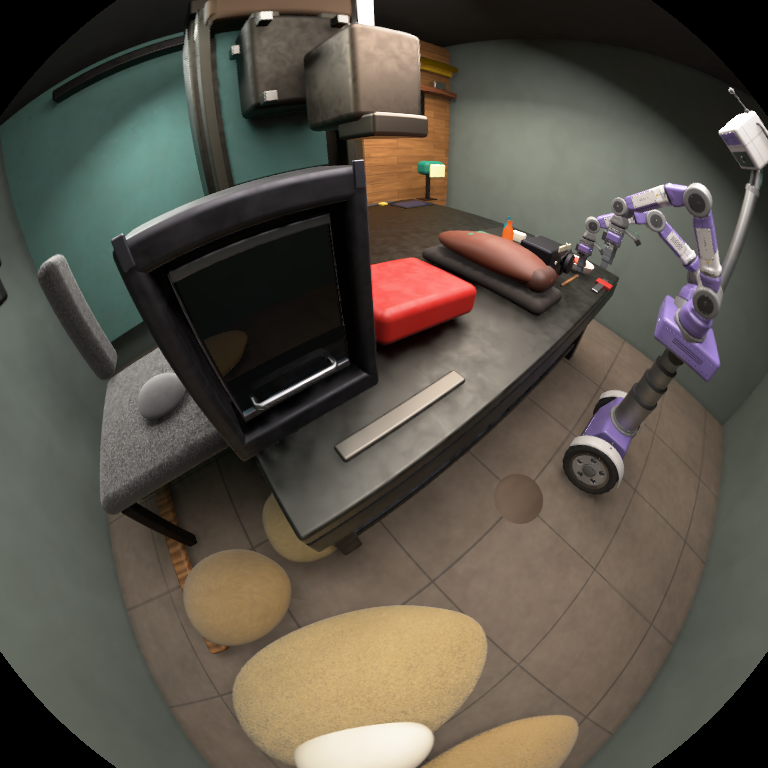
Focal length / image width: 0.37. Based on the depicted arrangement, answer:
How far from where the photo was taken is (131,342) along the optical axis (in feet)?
6.702

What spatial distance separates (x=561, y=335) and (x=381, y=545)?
1.146 metres

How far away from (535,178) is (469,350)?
2.629 m

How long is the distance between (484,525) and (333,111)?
6.240ft

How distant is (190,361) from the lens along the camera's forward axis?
1.239 feet

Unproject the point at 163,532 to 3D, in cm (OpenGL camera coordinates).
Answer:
(-99.9, -67.3, -87.5)

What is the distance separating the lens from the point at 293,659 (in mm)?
637

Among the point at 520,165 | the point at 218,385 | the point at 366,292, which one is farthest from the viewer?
the point at 520,165

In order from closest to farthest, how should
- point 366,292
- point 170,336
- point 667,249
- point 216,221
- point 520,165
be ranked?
1. point 216,221
2. point 170,336
3. point 366,292
4. point 667,249
5. point 520,165

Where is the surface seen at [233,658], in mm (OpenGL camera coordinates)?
(-675, -1232, -697)

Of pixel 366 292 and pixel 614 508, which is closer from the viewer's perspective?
pixel 366 292

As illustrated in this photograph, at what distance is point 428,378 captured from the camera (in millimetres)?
747

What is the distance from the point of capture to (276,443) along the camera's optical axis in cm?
62.1

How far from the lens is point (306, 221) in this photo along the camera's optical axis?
39.4 cm

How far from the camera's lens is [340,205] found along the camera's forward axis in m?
0.409

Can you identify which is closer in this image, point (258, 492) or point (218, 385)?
point (218, 385)

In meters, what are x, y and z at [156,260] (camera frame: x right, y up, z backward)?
(-0.294, 0.160, -0.256)

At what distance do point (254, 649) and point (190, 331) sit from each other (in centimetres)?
131.7

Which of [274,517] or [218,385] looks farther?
[274,517]

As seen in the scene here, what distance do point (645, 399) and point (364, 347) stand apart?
4.104 ft

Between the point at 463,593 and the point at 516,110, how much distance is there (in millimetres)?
3833

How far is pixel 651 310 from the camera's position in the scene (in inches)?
67.49

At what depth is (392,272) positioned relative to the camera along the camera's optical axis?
86.1 cm
